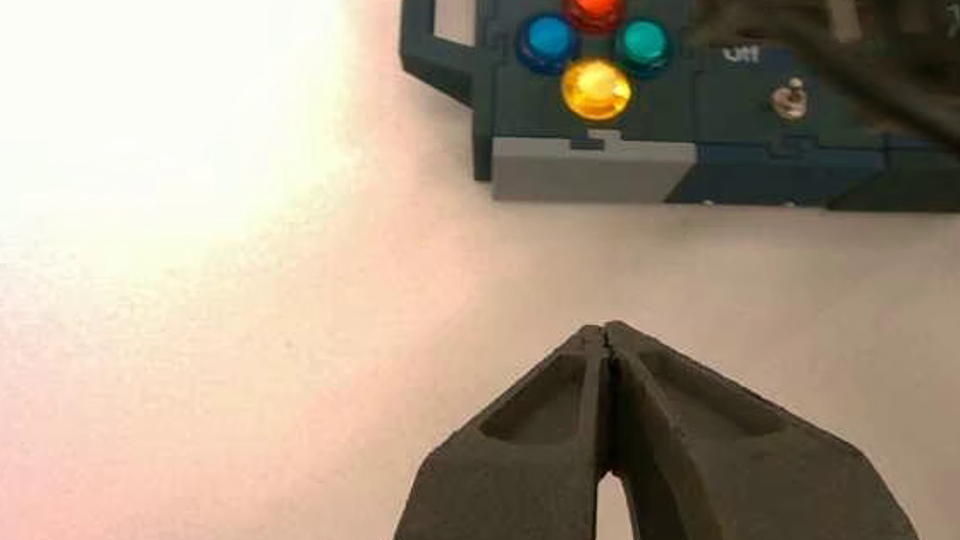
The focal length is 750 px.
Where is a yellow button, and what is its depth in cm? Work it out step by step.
Location: (596, 83)
Edge pixels: (563, 90), (630, 90)
Apparent size = 630 - 563 = 67 px
Actual size: about 3.3 cm
Distance = focal length * actual size / apparent size = 750 * 3.3 / 67 = 36.9 cm
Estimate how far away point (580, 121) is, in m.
0.364
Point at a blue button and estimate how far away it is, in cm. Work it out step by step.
Location: (549, 36)
Edge pixels: (526, 24), (566, 64)
Apparent size = sqrt((566 - 526)^2 + (64 - 24)^2) = 57 px
Actual size: about 2.8 cm
Distance = focal length * actual size / apparent size = 750 * 2.8 / 57 = 36.8 cm
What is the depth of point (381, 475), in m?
0.397
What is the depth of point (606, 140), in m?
0.363
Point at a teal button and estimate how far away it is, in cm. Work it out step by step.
Location: (646, 49)
Edge pixels: (643, 19), (643, 74)
Apparent size = 74 - 19 = 55 px
Actual size: about 2.8 cm
Distance = focal length * actual size / apparent size = 750 * 2.8 / 55 = 38.2 cm
